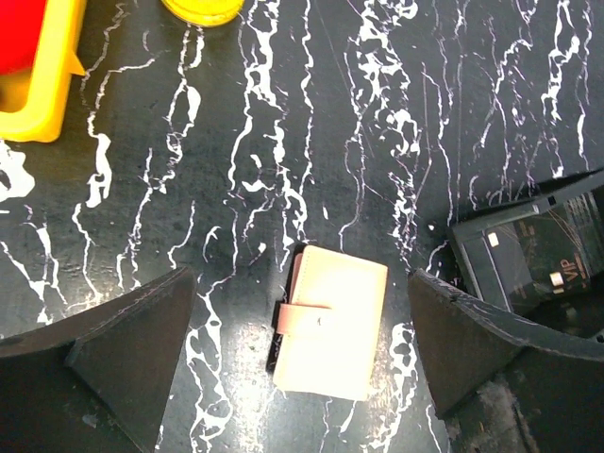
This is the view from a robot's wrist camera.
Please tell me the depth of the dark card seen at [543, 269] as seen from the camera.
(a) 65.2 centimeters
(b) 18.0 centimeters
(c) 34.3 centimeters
(c)

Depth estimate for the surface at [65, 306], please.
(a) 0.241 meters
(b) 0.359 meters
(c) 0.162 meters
(a)

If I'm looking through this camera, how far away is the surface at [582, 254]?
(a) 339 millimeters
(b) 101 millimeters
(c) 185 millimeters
(a)

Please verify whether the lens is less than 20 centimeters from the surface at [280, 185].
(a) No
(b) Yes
(a)

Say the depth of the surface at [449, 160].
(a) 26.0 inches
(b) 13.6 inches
(b)

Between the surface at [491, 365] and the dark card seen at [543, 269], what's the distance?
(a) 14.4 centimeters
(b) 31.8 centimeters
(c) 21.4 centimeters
(b)

